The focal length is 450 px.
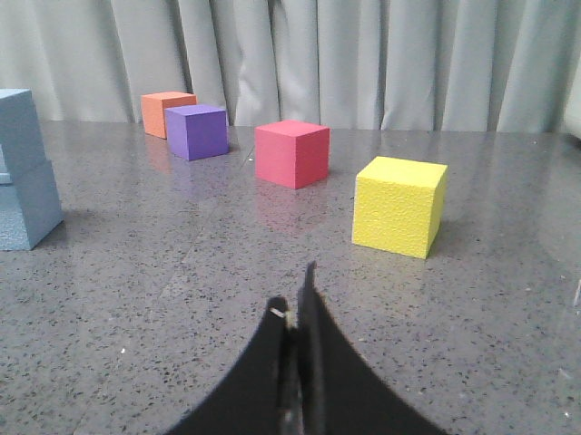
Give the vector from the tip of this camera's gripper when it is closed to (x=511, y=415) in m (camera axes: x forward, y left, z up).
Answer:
(0.093, -0.101, -0.065)

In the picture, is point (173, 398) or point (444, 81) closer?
point (173, 398)

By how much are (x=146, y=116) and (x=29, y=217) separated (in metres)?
0.383

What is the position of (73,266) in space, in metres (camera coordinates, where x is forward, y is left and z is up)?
(0.334, 0.159, -0.045)

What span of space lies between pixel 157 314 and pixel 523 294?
24.0 centimetres

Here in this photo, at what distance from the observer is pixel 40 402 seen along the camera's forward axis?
0.216 metres

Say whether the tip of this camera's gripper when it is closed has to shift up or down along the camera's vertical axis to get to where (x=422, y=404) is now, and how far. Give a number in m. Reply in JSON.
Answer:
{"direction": "down", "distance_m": 0.063}

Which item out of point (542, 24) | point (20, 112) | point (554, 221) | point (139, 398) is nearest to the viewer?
point (139, 398)

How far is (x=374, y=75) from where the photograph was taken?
2.366 ft

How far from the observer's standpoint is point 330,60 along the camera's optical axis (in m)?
0.720

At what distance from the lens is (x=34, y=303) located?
0.291m

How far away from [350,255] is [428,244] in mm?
60

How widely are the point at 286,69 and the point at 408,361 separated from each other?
0.598m

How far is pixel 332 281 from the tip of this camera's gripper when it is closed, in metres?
0.203

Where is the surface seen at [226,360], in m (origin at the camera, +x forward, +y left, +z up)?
(0.243, 0.033, -0.083)

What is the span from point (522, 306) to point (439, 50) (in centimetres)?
52.6

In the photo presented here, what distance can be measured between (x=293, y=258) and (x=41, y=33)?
0.668m

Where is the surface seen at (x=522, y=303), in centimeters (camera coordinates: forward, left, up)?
(29.2, -15.2, -6.2)

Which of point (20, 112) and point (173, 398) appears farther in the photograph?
point (20, 112)

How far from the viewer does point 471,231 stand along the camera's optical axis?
39.1 centimetres

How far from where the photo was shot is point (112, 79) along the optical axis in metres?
0.773

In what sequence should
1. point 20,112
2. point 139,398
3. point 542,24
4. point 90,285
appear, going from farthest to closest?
point 542,24
point 20,112
point 90,285
point 139,398

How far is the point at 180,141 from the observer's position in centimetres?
58.8

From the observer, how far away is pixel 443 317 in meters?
0.278

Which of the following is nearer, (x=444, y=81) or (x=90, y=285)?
(x=90, y=285)

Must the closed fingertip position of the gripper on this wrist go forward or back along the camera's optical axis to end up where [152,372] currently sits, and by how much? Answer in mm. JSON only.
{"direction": "forward", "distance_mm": 118}

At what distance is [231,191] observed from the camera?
0.480 metres
